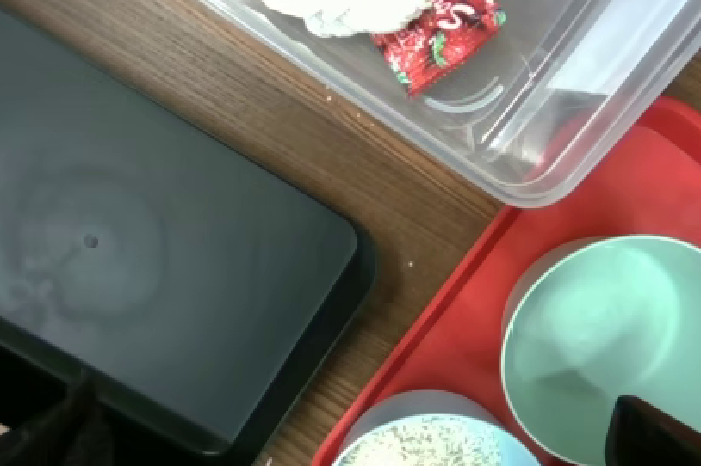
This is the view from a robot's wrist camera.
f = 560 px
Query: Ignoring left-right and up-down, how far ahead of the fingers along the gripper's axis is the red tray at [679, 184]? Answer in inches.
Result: 7.9 inches
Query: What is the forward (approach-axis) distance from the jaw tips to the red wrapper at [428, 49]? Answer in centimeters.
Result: 20.1 centimeters
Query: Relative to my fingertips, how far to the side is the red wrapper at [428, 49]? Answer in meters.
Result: Right: 0.033 meters
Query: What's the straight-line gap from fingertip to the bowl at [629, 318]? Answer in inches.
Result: 10.2 inches
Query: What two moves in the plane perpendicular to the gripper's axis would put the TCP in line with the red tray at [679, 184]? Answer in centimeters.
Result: Right: 16.9 centimeters; down: 3.5 centimeters
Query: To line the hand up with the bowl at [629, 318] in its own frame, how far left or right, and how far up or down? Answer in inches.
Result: Right: 5.9 inches; down: 4.2 inches
